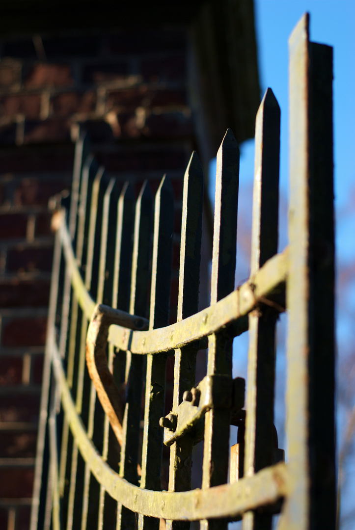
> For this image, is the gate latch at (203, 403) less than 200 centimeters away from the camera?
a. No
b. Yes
b
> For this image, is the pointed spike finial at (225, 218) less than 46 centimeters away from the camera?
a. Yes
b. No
b
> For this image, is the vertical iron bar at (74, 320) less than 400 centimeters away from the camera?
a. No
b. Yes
b
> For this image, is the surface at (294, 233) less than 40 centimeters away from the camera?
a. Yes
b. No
b
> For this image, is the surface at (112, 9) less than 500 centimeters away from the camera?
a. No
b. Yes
b
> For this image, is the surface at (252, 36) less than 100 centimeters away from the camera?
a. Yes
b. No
b
